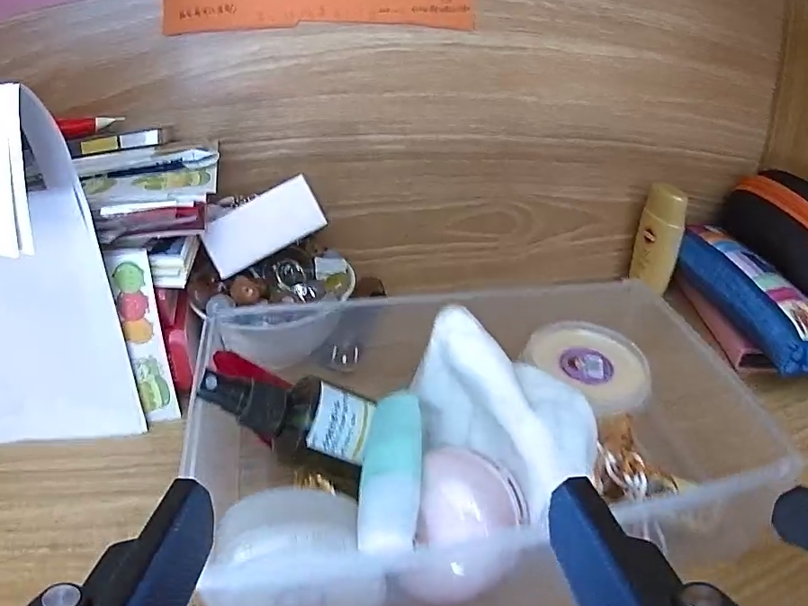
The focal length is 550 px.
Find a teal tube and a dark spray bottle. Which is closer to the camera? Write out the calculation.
Teal tube: at (390, 473), depth ≈ 19.7 cm
Dark spray bottle: at (293, 414), depth ≈ 22.8 cm
Comparison: 19.7 < 22.8
Answer: teal tube
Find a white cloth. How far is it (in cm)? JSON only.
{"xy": [499, 392], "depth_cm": 21.7}
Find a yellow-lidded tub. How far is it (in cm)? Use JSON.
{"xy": [585, 365], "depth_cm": 26.5}
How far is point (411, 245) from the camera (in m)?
0.424
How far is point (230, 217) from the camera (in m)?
0.311
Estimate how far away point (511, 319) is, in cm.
31.0
